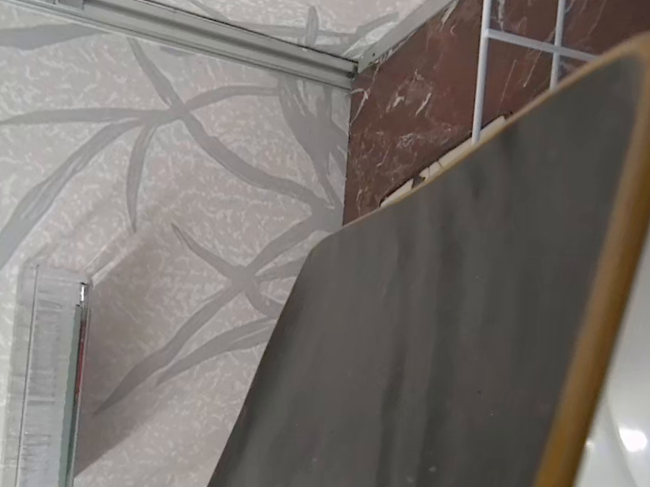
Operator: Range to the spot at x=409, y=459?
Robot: 9.3 cm
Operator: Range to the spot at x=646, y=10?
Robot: 39.5 cm
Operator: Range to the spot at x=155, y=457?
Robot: 73.2 cm
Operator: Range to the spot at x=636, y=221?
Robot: 7.1 cm
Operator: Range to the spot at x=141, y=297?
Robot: 74.2 cm
